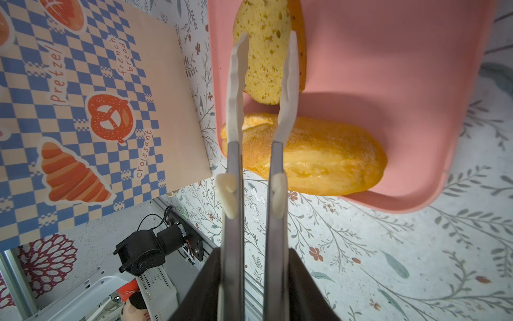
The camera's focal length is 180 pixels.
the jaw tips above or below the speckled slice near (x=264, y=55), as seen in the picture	below
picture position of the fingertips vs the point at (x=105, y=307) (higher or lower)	higher
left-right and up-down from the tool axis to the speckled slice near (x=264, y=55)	12 mm to the right / 91 mm up
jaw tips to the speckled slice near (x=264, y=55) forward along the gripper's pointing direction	154 mm
